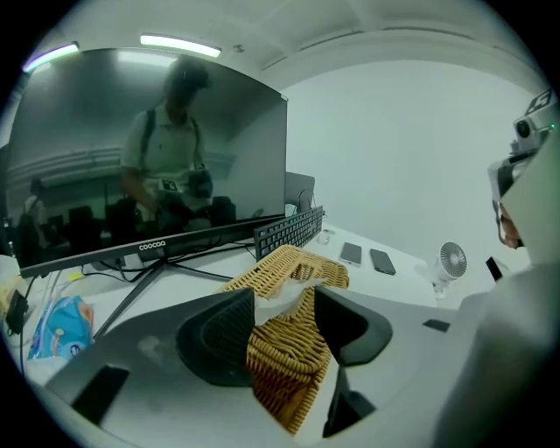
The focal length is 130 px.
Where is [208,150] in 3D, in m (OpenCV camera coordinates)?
(-0.129, -0.128, 0.200)

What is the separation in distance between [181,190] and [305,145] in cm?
85.4

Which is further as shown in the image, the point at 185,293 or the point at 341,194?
the point at 341,194

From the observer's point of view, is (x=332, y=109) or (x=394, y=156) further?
(x=332, y=109)

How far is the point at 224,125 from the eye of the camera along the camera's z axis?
20.5 cm

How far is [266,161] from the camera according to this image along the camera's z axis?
0.294 m

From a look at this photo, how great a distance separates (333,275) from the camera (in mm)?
187

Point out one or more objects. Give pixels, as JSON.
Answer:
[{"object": "white tissue", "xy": [284, 299]}]

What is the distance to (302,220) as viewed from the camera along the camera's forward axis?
418 millimetres

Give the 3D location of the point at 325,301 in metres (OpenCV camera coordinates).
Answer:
(0.028, 0.050, 0.075)

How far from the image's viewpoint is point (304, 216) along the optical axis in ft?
1.398

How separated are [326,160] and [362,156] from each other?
0.214m

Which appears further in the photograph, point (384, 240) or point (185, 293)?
point (384, 240)

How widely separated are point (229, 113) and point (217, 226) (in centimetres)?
22.5

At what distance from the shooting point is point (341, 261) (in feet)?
1.284

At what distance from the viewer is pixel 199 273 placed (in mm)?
262

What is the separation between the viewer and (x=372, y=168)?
54.5 centimetres

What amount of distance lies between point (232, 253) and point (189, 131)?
319 millimetres
